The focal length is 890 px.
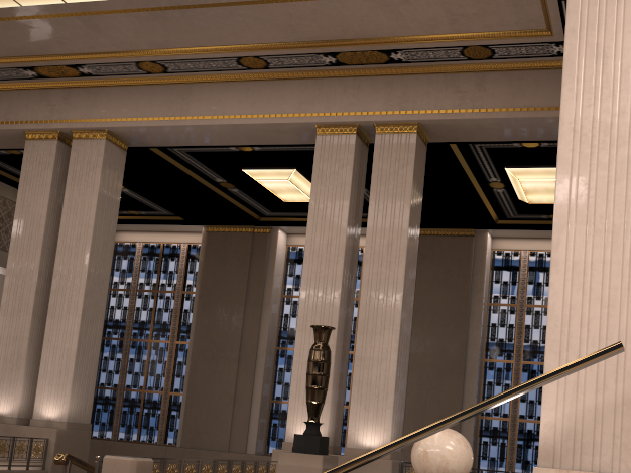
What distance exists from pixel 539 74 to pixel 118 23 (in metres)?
6.61

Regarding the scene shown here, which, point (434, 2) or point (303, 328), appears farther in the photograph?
point (303, 328)

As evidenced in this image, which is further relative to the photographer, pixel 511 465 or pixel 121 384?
pixel 121 384

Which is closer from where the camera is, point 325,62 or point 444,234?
point 325,62

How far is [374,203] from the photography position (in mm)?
14397

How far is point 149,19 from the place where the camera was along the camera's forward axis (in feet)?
46.7

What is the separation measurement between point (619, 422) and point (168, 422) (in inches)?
709

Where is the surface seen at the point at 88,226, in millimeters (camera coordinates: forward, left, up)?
(16209, 4030, 149)

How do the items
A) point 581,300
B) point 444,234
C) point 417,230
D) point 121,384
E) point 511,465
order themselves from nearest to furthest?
point 581,300, point 417,230, point 511,465, point 444,234, point 121,384

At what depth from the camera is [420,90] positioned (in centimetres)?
1442

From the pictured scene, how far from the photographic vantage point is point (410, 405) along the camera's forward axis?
792 inches

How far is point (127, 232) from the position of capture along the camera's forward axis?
2468 cm

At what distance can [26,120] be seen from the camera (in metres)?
17.0

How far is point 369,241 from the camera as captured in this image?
46.8 ft

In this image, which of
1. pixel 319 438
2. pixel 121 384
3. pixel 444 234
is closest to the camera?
pixel 319 438

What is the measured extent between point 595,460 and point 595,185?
2.10 meters

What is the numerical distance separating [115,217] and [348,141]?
482cm

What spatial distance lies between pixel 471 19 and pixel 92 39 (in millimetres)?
6286

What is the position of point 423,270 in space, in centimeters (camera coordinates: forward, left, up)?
(2083, -255, -79)

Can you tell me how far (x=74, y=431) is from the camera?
15.5 metres

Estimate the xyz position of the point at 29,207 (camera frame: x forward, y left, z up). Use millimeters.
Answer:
(16750, 5204, 498)

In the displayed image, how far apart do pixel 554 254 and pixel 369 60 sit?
329 inches

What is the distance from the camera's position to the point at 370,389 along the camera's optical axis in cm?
1364
